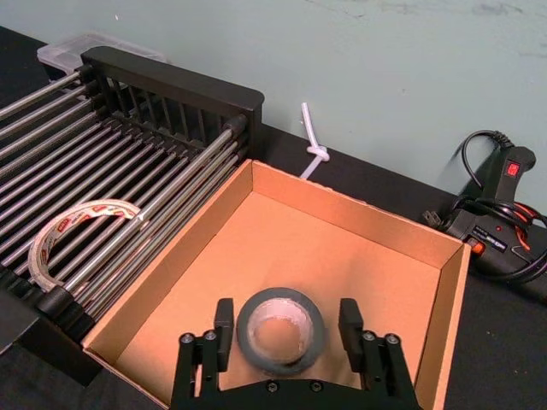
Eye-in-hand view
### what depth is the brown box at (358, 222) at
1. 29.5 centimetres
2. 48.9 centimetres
1

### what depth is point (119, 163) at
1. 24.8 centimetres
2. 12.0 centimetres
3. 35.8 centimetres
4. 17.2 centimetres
3

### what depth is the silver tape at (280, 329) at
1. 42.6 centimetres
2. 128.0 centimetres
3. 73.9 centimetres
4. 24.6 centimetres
4

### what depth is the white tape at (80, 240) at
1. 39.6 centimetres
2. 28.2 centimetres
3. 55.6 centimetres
2

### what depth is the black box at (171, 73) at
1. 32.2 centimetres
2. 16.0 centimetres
1

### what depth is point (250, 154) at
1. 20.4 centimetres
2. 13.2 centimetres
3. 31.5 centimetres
3

